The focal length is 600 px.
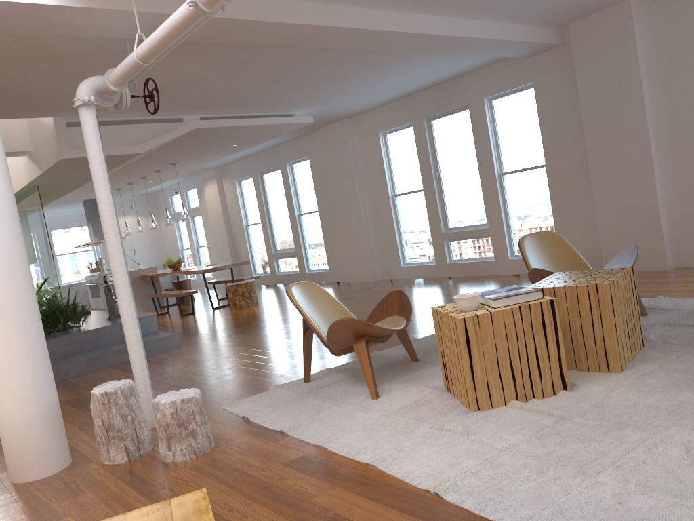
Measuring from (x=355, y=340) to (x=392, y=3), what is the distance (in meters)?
2.88

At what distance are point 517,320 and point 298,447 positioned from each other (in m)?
1.32

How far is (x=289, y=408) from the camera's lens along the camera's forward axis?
381 centimetres

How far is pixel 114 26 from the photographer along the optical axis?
3942 mm

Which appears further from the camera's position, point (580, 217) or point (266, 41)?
point (580, 217)

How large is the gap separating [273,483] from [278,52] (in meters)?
3.98

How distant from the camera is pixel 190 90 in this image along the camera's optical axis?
6242mm

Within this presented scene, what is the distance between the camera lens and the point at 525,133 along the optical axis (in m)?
7.57

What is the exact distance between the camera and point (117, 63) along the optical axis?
16.3ft

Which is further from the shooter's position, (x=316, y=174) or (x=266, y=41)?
(x=316, y=174)

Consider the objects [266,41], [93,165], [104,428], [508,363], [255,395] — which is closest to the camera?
[508,363]

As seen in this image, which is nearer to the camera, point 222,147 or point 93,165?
point 93,165

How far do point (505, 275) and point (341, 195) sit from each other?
3375mm

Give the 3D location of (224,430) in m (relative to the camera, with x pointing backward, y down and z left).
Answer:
(-3.62, 1.02, 0.74)

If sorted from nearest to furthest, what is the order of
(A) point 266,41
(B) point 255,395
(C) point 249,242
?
(B) point 255,395 → (A) point 266,41 → (C) point 249,242

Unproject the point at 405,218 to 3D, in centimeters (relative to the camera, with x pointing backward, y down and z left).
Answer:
(-942, -66, -92)

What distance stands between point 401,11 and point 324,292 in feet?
8.53

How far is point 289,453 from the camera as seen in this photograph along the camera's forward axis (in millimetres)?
3072

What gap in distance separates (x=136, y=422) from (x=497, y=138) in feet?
19.7

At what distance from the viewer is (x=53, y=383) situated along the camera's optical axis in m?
3.49

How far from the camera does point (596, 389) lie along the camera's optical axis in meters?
3.13

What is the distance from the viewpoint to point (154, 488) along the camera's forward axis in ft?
9.62

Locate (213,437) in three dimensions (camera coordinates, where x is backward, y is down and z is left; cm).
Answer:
(-354, 104, 79)
